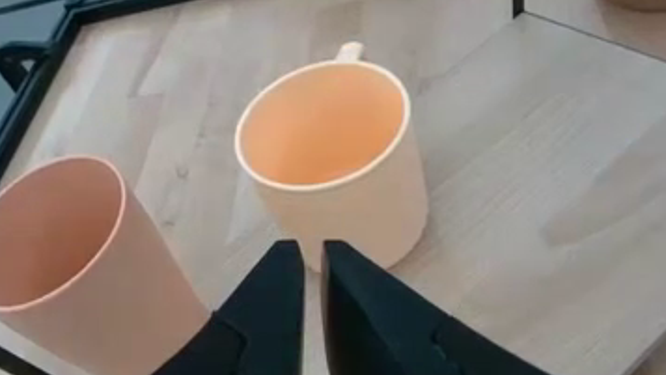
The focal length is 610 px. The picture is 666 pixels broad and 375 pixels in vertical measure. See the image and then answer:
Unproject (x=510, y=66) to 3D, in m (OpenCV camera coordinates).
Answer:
(0.115, -0.080, 0.411)

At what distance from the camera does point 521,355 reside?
29.1 cm

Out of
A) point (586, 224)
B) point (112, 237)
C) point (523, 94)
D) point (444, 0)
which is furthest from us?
point (444, 0)

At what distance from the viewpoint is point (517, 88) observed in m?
0.397

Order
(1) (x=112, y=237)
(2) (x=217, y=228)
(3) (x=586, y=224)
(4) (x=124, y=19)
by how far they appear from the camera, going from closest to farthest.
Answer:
(1) (x=112, y=237) < (3) (x=586, y=224) < (2) (x=217, y=228) < (4) (x=124, y=19)

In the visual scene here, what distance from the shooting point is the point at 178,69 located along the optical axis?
0.585 metres

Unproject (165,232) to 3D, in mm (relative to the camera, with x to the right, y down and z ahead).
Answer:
(-128, 34, 449)

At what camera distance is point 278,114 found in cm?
32.0

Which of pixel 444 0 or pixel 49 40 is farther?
pixel 49 40

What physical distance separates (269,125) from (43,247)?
5.00 inches

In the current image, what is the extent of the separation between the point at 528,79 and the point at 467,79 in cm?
3.8

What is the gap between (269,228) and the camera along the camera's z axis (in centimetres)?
37.2

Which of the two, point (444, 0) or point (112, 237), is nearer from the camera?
point (112, 237)

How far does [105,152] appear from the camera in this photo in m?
0.528

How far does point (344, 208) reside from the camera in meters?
0.277

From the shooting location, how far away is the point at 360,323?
7.9 centimetres

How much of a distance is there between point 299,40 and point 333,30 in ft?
0.107

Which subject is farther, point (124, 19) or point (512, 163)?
point (124, 19)

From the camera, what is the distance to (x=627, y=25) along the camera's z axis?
18.61 inches

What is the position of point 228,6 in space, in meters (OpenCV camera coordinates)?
(-0.114, -0.196, 0.638)

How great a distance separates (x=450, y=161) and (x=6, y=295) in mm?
252

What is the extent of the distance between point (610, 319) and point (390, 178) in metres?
0.119

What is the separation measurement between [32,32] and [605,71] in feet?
9.209
